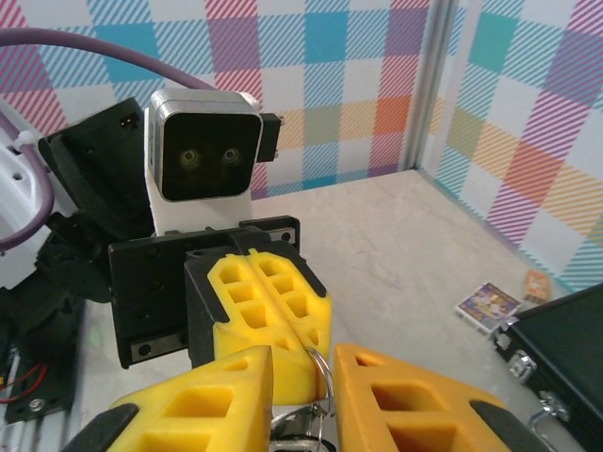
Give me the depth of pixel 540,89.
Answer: 59.5 centimeters
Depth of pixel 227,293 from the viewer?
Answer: 14.1 centimeters
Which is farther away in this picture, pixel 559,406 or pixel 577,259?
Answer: pixel 577,259
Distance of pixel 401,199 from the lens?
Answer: 79.3 centimeters
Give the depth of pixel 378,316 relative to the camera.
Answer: 54.9 centimeters
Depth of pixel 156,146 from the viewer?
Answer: 14.4 centimeters
